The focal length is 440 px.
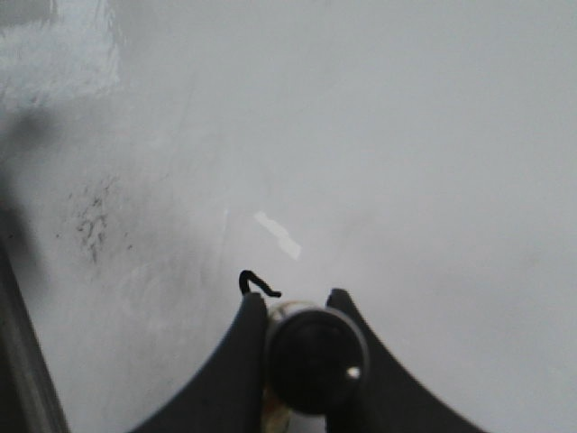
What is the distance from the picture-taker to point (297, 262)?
0.668 ft

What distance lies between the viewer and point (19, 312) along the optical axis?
26.7cm

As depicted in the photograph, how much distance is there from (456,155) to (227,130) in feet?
0.407

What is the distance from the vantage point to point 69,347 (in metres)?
0.244

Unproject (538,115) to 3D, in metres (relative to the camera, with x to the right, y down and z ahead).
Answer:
(0.096, -0.036, 0.173)

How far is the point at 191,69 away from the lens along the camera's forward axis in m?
0.276

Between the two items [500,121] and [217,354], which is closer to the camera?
[217,354]

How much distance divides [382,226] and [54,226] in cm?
21.2

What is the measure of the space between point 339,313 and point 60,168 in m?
0.279

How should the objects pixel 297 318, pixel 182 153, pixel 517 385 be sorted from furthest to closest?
pixel 182 153, pixel 517 385, pixel 297 318

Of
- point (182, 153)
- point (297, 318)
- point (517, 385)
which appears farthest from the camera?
point (182, 153)

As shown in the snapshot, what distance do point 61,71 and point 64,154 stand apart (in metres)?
0.081

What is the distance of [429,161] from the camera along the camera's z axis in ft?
0.617

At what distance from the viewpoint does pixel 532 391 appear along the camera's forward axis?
0.151 metres

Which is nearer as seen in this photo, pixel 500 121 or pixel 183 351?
pixel 500 121

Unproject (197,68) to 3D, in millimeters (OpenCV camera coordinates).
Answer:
(-58, -86, 273)

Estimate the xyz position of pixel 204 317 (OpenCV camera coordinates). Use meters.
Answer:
(-0.043, 0.054, 0.216)

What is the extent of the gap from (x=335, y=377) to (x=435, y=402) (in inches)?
0.64

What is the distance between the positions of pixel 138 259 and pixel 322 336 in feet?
0.623

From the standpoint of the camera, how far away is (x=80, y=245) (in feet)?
0.878

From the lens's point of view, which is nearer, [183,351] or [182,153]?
[183,351]

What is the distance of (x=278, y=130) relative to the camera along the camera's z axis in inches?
9.11

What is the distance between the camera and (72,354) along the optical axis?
24.2 cm
